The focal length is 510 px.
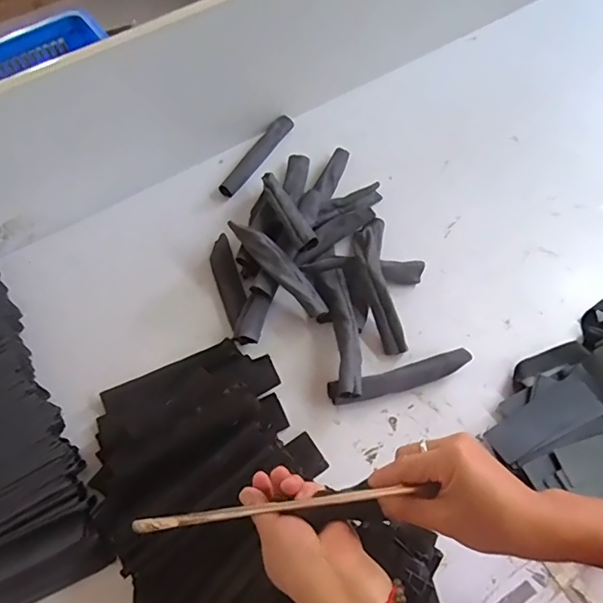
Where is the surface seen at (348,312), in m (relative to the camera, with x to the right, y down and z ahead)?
(0.065, 0.015, 0.688)

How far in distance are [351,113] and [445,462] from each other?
0.79 m

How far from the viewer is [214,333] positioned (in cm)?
72.8

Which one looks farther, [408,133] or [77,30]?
[77,30]

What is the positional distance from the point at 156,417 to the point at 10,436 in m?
0.18

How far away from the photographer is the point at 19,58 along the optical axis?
3.347 feet

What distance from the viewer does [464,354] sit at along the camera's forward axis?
2.194ft

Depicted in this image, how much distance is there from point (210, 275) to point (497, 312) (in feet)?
1.40

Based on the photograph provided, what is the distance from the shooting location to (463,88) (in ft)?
3.20

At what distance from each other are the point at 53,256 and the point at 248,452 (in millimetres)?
482

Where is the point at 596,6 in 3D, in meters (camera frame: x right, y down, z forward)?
(0.613, -0.613, 1.050)

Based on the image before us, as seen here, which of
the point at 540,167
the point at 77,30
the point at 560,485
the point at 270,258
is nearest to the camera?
the point at 560,485

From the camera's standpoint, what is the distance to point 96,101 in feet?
2.67

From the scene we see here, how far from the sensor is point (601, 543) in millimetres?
341

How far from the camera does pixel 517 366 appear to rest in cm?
67.4

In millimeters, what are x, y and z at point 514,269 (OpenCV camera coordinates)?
(325, -48, 773)

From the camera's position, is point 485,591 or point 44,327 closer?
point 485,591

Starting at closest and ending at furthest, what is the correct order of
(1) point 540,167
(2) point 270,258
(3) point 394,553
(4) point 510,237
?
(3) point 394,553
(2) point 270,258
(4) point 510,237
(1) point 540,167

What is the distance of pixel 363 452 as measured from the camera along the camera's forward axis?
0.64 m

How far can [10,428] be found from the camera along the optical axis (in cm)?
62.0

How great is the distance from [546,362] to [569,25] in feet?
2.48

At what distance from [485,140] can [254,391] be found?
24.22 inches

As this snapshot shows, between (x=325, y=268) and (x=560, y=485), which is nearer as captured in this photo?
(x=560, y=485)
